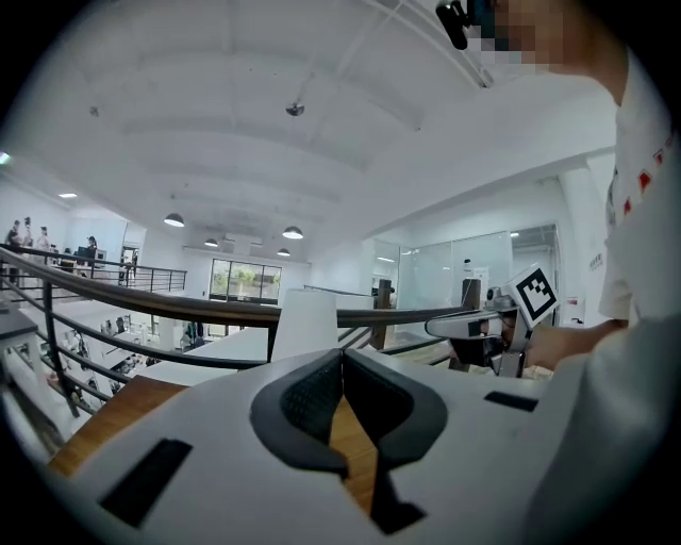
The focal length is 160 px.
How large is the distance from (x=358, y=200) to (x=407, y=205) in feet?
4.941

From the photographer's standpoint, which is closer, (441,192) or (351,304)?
(441,192)

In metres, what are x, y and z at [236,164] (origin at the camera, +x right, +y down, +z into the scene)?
(-2.287, -2.377, 2.765)

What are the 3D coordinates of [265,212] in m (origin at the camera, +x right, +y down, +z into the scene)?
(-2.388, -1.908, 4.632)

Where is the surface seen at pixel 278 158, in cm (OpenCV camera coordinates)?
(-127.2, -232.4, 272.9)

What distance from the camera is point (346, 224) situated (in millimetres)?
3779

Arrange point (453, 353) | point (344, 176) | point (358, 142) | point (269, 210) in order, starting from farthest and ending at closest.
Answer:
point (269, 210) > point (344, 176) > point (358, 142) > point (453, 353)

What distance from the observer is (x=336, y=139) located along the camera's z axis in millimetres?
2328

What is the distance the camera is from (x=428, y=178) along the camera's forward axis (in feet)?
5.547

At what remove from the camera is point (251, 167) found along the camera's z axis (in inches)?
114.95

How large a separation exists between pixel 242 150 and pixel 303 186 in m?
1.633

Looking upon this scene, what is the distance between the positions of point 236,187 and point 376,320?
15.358ft

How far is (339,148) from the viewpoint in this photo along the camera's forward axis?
252.6 centimetres

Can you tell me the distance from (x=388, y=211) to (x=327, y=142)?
167.6cm

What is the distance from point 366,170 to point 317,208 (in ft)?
6.282

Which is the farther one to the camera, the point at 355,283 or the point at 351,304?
the point at 355,283

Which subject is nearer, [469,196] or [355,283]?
[469,196]

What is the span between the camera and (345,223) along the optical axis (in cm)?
381.1

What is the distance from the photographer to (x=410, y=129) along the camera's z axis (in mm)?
1811

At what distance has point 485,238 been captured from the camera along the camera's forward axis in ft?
7.960

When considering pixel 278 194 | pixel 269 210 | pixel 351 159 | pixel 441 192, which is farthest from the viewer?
pixel 269 210

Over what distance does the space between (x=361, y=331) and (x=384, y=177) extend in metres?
2.612

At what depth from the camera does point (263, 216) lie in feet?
15.842
